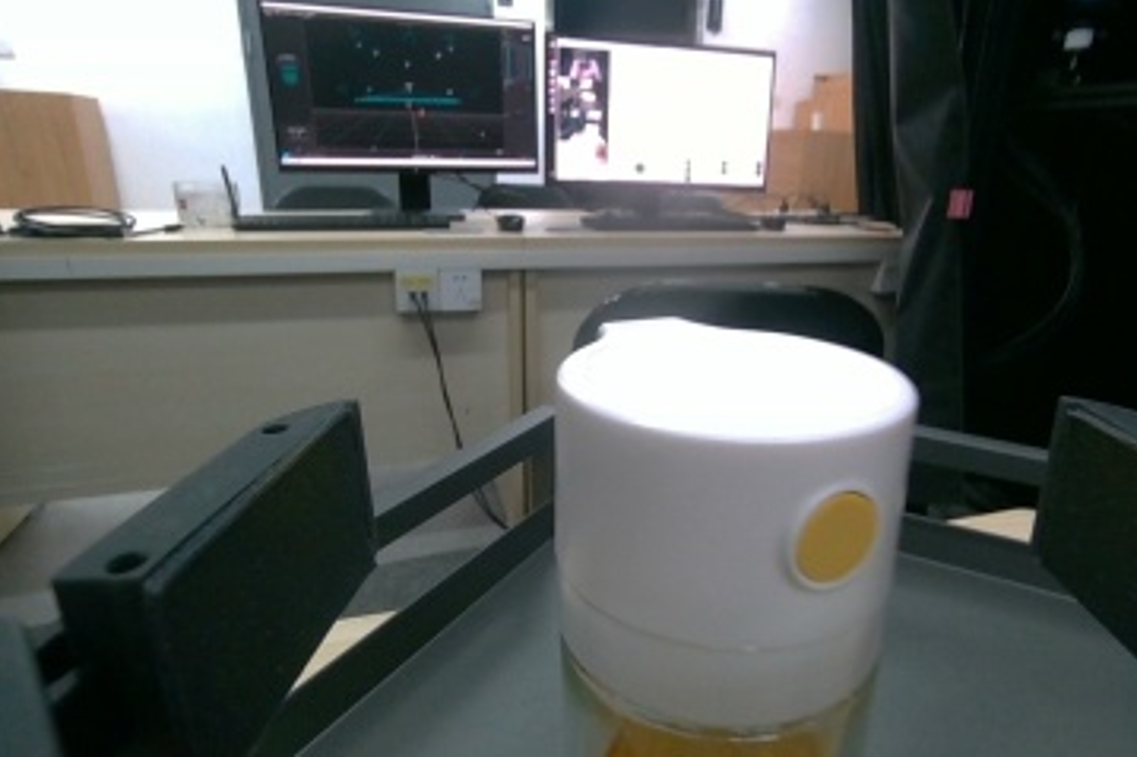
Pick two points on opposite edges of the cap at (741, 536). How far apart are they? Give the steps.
True size ~ 6.0 cm
Endpoints: (555, 536), (897, 536)
Apparent size = 897 - 555 = 342 px
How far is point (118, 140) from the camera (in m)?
3.060
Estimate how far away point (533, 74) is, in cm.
168.8
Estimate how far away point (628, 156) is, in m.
1.762
